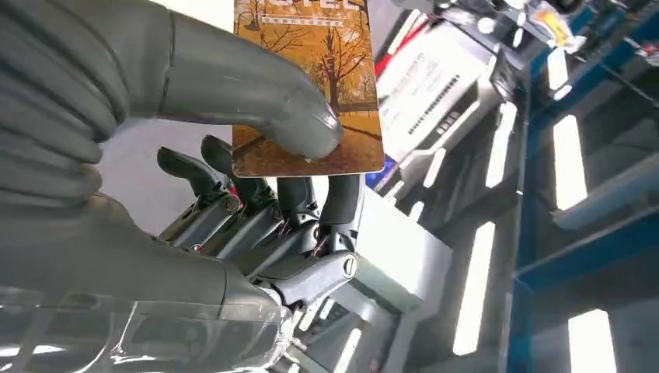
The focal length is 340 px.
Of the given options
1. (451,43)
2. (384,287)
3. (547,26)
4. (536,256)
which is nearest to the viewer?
(547,26)

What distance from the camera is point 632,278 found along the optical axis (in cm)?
192.4

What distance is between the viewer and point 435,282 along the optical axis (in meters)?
3.89

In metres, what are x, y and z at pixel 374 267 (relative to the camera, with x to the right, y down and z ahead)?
(0.496, 0.863, 3.687)

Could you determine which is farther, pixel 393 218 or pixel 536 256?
pixel 393 218

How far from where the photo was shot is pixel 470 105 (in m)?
7.81

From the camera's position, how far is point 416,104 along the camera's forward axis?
833.2 centimetres

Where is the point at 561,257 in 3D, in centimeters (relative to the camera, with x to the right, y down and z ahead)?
(149.7, 44.3, 215.2)

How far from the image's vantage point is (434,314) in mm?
3790

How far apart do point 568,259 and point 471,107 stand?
641.1 centimetres

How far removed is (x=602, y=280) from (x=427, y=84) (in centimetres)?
660.5

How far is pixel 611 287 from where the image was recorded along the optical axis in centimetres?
199.7

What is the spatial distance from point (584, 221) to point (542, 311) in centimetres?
70.9

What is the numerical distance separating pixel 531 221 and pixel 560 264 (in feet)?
2.53

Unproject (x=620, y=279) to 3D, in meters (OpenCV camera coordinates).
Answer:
(1.732, 0.538, 1.983)

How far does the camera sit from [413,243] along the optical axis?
409.3cm

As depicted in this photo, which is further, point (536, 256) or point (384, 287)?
point (384, 287)

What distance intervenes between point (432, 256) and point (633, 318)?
7.665 ft

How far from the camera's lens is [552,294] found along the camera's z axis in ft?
7.63

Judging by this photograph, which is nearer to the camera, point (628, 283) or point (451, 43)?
point (628, 283)

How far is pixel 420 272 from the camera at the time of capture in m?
3.87

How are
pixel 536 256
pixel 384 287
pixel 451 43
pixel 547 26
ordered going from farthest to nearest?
pixel 451 43 → pixel 384 287 → pixel 536 256 → pixel 547 26

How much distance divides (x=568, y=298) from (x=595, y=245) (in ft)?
1.42
